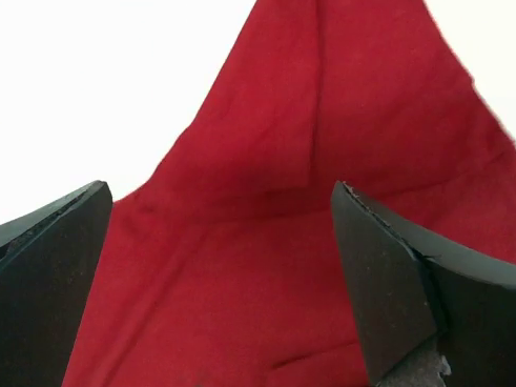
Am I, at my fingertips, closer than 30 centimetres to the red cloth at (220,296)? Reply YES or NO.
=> YES
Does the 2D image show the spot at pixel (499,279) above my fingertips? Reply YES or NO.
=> NO
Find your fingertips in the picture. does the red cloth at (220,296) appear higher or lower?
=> lower
